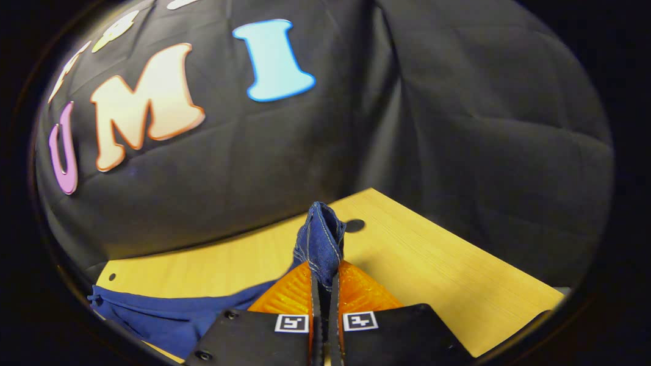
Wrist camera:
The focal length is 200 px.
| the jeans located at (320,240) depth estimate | 12.6 cm |
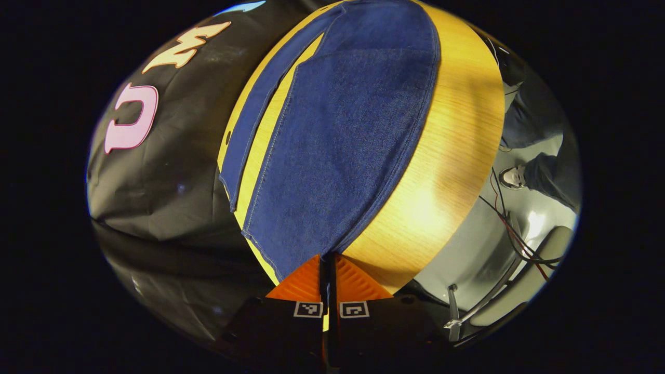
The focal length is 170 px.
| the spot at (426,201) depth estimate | 9.2 cm |
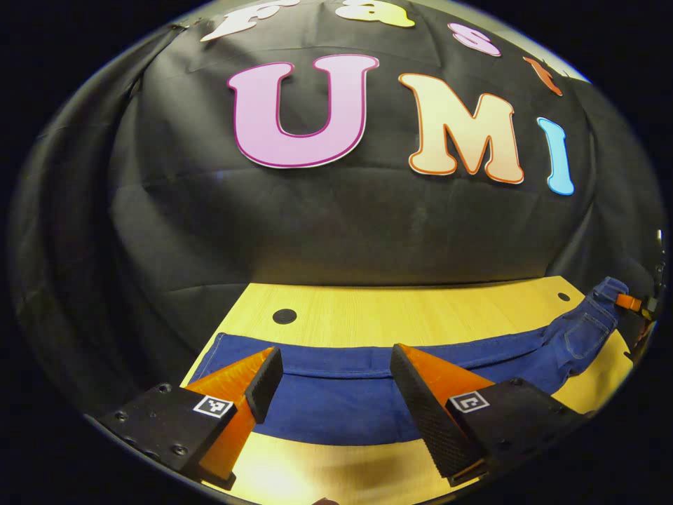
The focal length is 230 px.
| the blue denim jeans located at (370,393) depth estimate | 25.8 cm |
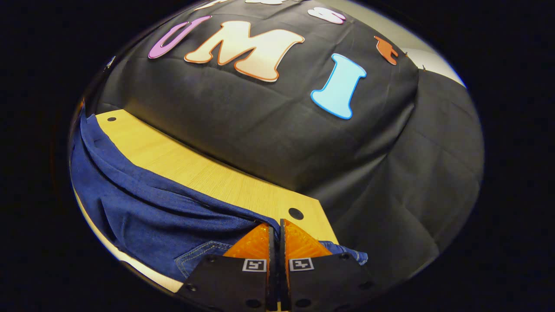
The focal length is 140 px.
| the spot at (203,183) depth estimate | 31.2 cm |
